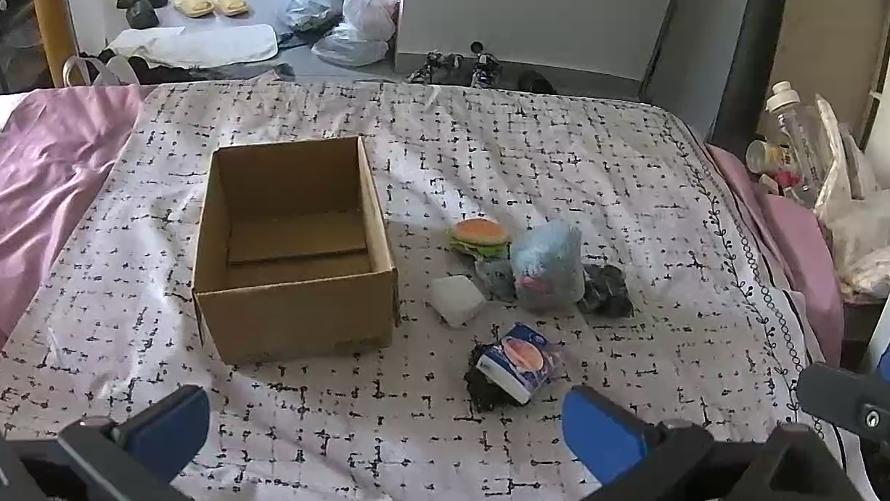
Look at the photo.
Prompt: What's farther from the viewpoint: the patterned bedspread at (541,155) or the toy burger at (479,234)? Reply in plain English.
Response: In this photo, of the patterned bedspread at (541,155) and the toy burger at (479,234), the more distant one is the patterned bedspread.

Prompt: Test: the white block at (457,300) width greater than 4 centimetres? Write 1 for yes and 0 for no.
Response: 1

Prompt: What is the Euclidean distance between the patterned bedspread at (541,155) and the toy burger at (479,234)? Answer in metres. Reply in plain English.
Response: The vector from the patterned bedspread at (541,155) to the toy burger at (479,234) has a length of 0.225 metres.

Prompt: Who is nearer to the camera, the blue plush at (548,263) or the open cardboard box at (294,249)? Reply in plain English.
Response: In this photo, of the blue plush at (548,263) and the open cardboard box at (294,249), the one closer to the camera is the blue plush.

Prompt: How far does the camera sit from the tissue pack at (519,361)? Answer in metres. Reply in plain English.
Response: Seen from the camera, the tissue pack at (519,361) lies at a depth of 0.420 metres.

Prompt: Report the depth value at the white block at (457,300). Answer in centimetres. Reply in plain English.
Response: Seen from the camera, the white block at (457,300) lies at a depth of 48.1 centimetres.

